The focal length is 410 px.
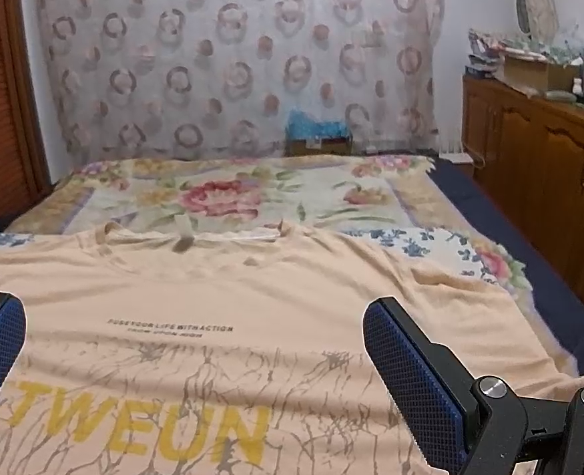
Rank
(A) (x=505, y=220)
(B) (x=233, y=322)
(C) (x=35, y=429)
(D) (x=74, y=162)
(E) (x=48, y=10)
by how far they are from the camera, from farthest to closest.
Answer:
1. (D) (x=74, y=162)
2. (E) (x=48, y=10)
3. (A) (x=505, y=220)
4. (B) (x=233, y=322)
5. (C) (x=35, y=429)

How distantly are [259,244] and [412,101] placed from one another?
1.923 metres

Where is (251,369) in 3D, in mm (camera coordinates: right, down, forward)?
(-26, 96, 289)

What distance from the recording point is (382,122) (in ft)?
7.022

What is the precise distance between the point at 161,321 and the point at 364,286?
0.184m

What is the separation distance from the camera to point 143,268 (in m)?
0.410

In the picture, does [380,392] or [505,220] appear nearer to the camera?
[380,392]

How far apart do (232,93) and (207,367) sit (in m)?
1.981

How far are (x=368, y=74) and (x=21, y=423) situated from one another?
2.147m

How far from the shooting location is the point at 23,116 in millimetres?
1176

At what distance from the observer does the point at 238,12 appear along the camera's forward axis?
73.52 inches

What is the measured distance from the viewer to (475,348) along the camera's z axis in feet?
0.973

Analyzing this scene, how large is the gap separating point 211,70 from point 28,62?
1073mm

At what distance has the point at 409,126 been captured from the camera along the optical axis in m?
2.150

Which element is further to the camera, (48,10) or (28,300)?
(48,10)

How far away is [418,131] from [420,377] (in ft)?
7.424

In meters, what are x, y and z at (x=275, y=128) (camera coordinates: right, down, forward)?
(-0.081, -0.581, 2.160)

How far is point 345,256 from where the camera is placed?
0.427 metres

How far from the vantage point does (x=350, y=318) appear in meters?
0.343

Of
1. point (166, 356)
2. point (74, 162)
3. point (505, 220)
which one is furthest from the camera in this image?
point (74, 162)

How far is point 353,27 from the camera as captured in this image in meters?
1.925

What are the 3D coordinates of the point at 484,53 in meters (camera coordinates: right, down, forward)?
(1.067, -0.887, 1.840)
